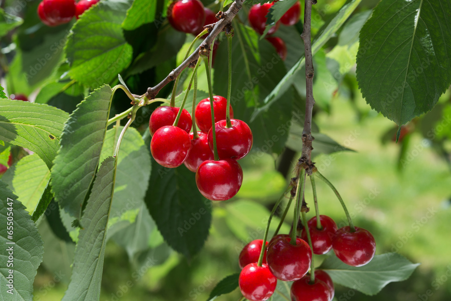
Query: Estimate the camera's range to the cluster of cherries located at (203, 146). In centimetres, please. Use a full sentence.
Result: The cluster of cherries located at (203, 146) is at a depth of 26.1cm.
Query: Estimate the red cherry located at (219, 179)'s real width, not how big it looks in the image. In centimetres, please. Use a full sentence.
Result: The red cherry located at (219, 179) is approximately 2.1cm in width.
Query: Measure longest side of the cluster of cherries located at (203, 146). In centimetres, please. Use a full sentence.
Result: In real life, the cluster of cherries located at (203, 146) is about 4.9cm long.
Query: Not the pixel distance, the real one: how far is the cherry stem located at (230, 81) from the green leaf located at (80, 150)? In centimetres, please. Use a full sentence.
Result: The straight-line distance between the cherry stem located at (230, 81) and the green leaf located at (80, 150) is 7.3cm.
Query: Estimate the actual length of the cherry stem located at (230, 81). In centimetres, please. Use a full sentence.
Result: The longest side of the cherry stem located at (230, 81) is approximately 4.4cm.
Query: i need the depth for the cherry stem located at (230, 81)
In centimetres, please. Use a full sentence.
Result: The estimated depth of the cherry stem located at (230, 81) from the camera is 25.0cm.
Query: Please report the distance between the lens and the green leaf located at (80, 150). In centimetres, please. Use a full sentence.
Result: The green leaf located at (80, 150) lies at roughly 24.3cm from the camera.
